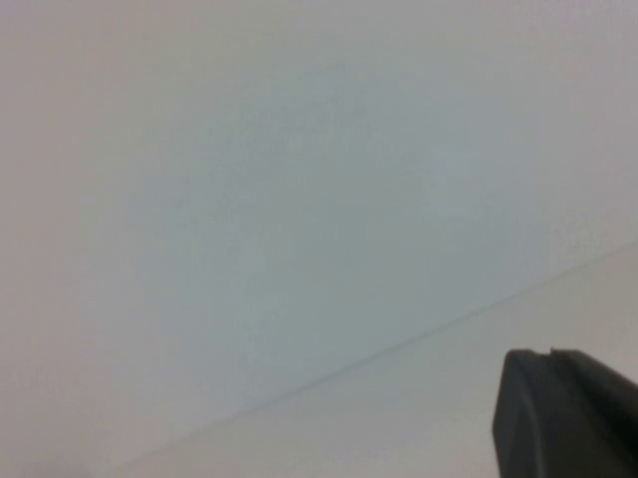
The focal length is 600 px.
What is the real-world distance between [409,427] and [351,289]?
133mm

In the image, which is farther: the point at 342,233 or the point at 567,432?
the point at 342,233

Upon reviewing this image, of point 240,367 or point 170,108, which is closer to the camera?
point 170,108

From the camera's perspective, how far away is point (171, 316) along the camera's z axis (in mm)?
536

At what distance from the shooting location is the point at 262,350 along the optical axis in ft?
1.872

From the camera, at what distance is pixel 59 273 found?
0.498 metres

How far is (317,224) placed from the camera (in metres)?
0.531

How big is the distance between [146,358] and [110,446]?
10.1 cm

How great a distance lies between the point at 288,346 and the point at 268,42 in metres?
0.276

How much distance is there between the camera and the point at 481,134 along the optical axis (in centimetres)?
53.2

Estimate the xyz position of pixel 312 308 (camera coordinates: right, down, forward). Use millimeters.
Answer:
(-8, 59, 565)

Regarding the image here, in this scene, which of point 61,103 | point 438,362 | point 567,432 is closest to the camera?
point 567,432

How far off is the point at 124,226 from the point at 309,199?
154mm

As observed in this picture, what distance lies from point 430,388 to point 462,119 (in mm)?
238

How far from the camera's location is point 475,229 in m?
0.571

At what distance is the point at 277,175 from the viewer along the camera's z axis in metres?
0.503

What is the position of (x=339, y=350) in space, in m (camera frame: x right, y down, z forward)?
(0.018, 0.103, 0.591)

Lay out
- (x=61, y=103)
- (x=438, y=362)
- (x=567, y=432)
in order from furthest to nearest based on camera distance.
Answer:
1. (x=438, y=362)
2. (x=61, y=103)
3. (x=567, y=432)

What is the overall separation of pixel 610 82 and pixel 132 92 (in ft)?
1.327

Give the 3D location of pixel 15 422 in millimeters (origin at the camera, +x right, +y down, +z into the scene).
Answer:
(-271, 158, 542)

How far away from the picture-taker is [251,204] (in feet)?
1.671

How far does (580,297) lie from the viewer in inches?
22.77
